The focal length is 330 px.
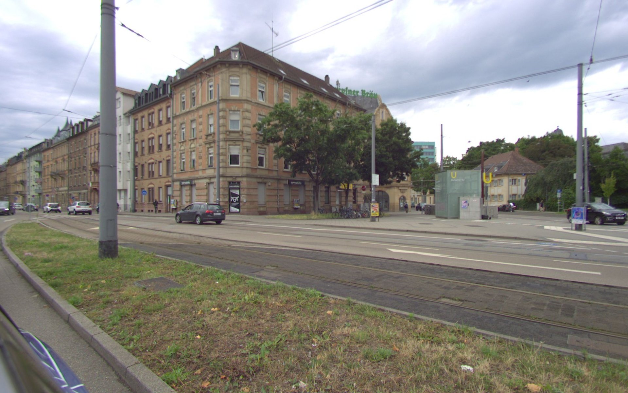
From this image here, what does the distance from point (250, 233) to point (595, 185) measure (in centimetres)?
5975

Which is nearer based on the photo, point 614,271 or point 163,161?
point 614,271

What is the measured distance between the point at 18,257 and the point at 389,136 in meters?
37.6

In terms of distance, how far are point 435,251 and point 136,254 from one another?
8491 millimetres

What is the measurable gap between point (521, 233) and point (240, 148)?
2562 cm

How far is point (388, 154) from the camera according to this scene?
37.6 metres

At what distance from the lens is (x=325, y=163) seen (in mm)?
30011

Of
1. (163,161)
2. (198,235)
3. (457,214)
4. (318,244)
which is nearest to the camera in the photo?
(318,244)

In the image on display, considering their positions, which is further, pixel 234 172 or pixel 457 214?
pixel 234 172

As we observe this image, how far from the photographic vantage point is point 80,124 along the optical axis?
6466 cm

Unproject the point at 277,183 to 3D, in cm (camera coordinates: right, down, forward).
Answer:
(-357, -132, 3690)

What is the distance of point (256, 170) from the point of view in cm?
3459

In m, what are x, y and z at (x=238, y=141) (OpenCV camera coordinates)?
(-7.25, -5.34, 33.45)

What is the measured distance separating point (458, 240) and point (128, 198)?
48506 mm

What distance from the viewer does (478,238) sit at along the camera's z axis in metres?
14.4

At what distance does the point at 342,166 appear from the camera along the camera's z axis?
31.4m

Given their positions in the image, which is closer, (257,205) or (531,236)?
(531,236)

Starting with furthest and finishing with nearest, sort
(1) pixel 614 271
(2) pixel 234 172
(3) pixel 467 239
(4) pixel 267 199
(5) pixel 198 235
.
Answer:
(4) pixel 267 199 > (2) pixel 234 172 > (5) pixel 198 235 > (3) pixel 467 239 > (1) pixel 614 271

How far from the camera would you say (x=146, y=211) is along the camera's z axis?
1758 inches

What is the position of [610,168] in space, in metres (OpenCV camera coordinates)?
(46.00, -4.04, 49.88)

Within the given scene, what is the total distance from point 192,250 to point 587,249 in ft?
42.2

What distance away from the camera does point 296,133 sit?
1038 inches

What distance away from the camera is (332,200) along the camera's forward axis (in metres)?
44.9
